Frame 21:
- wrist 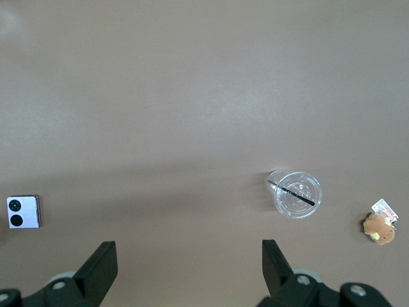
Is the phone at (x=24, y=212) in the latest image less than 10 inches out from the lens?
no
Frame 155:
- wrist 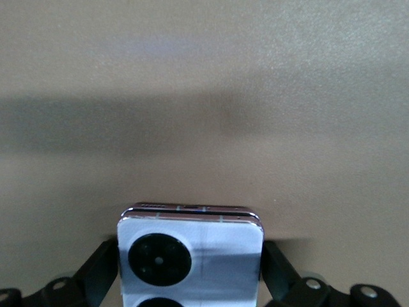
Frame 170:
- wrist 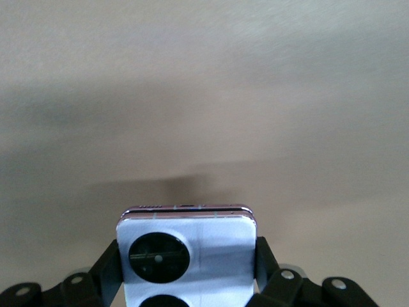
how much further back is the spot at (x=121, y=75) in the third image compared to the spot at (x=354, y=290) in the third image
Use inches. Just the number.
3.0
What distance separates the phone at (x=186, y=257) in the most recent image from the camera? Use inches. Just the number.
4.9
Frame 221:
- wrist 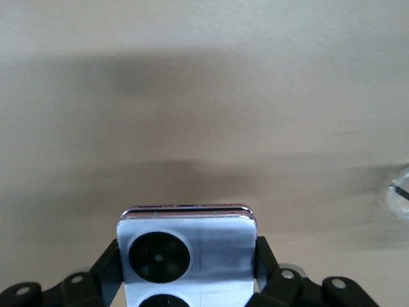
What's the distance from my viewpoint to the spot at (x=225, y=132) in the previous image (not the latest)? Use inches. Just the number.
7.6
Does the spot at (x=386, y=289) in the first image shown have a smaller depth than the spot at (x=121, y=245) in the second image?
no
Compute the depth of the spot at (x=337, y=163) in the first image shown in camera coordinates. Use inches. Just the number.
24.9
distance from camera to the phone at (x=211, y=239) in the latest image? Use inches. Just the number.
4.9
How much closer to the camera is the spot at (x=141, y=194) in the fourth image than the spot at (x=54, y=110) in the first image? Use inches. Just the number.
15.3
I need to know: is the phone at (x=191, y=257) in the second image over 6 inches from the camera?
no
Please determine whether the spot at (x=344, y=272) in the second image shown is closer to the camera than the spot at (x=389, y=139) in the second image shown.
no
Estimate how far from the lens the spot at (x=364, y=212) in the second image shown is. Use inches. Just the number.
5.1
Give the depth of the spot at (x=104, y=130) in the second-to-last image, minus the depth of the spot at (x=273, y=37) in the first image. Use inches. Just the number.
-16.6
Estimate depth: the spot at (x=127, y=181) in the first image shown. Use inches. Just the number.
25.3
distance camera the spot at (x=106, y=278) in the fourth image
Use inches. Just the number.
4.7
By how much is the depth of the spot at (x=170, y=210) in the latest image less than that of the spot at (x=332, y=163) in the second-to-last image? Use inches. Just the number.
3.2
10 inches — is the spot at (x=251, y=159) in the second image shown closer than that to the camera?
yes
